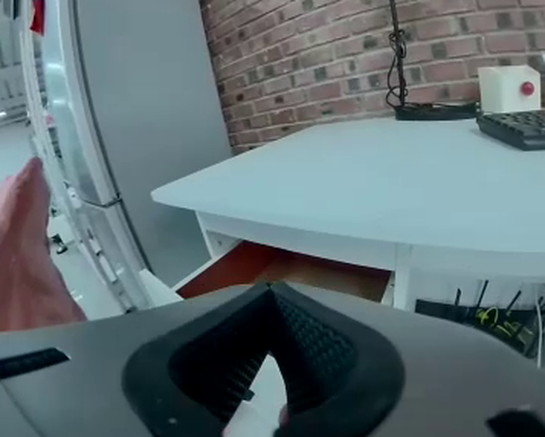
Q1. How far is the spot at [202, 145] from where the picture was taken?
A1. 770 millimetres

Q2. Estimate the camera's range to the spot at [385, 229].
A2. 134 millimetres

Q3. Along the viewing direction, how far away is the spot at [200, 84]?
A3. 716 millimetres

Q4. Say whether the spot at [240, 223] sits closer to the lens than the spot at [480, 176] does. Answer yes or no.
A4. no

